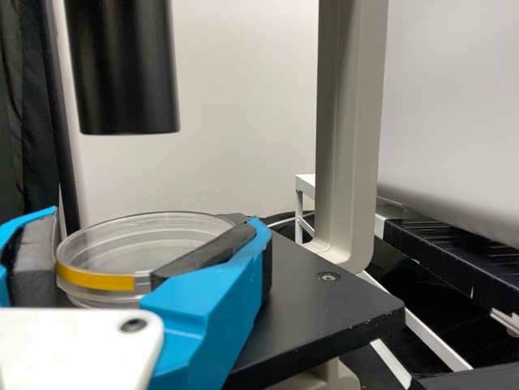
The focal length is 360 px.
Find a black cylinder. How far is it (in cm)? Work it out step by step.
Position in the image: (119, 38)
Edges: (73, 70), (174, 61)
Span in pixels = √((174 − 73)² + (70 − 61)²) = 101 px
True span ≈ 4.0 cm
Distance from the camera = focal length × true span / span in pixels = 360 × 4.0 / 101 = 14.3 cm
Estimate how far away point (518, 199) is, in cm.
23.5
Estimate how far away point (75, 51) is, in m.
0.147
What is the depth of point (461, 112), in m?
0.272
